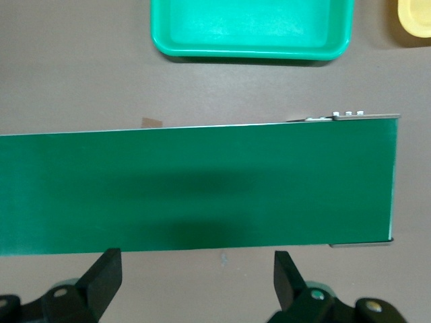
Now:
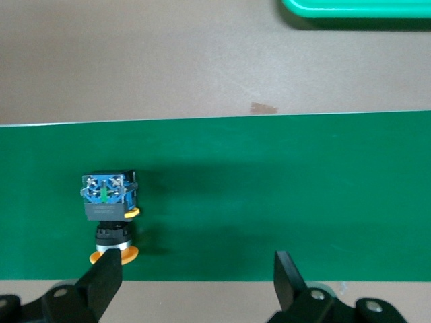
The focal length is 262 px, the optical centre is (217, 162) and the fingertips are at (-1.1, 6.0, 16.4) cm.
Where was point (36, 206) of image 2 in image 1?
out of view
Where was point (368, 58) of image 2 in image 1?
[227, 83]
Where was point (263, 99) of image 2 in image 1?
[151, 115]
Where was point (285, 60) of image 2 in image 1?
[165, 85]
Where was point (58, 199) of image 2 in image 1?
out of view
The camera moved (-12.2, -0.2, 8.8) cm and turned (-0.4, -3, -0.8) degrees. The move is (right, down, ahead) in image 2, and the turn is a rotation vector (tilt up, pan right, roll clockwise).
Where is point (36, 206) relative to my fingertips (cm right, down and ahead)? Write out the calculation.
Match in image 1: out of view, so can't triangulate
Estimated depth ≈ 23.9 cm
Right of the camera ≈ -16.7 cm
Down from the camera ≈ 4.1 cm
From the fingertips = (right, down, depth) - fingertips = (-16.7, 4.1, 23.9) - (-1.1, 6.0, 16.4) = (-15.6, -1.9, 7.5) cm
Would closing now pinch that exact spot? no
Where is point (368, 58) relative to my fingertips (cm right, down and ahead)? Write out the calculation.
Match in image 1: (227, 83)
Lens distortion: small
With the camera's turn undone = (227, 83) rotated by (0.4, 3, 0.8) degrees = (242, 81)
Shift in x = 242 - 368 = -126 px
Pixels from centre = 242 - 217 = 25 px
Depth = (focal length * move right - pixels from centre * move ahead) / shift = (262 * (-12.2) - 25 * 8.8) / (-126) = (-3196.4 - 220) / (-126) = -3416.4 / (-126) = 27.1 cm
Right of the camera ≈ 15.8 cm
Down from the camera ≈ -11.0 cm
From the fingertips = (right, down, depth) - fingertips = (15.8, -11.0, 27.1) - (-1.1, 6.0, 16.4) = (16.9, -17.0, 10.7) cm
Would closing now pinch that exact spot? no
